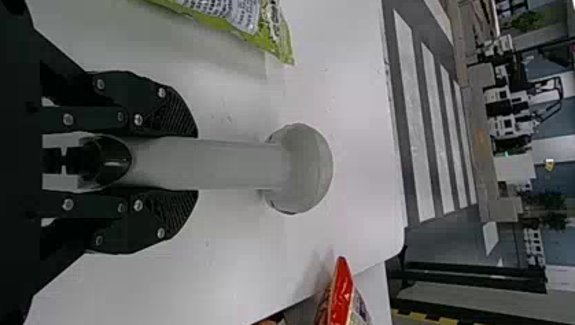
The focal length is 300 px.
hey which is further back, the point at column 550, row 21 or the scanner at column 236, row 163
point at column 550, row 21
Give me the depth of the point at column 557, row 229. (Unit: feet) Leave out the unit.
37.1
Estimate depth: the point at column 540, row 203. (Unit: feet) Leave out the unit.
38.3
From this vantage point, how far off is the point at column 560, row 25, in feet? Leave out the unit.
36.7
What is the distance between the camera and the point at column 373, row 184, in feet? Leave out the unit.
1.5
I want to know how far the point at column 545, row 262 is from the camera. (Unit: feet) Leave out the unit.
37.7
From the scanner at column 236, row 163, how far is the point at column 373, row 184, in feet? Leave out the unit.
1.0
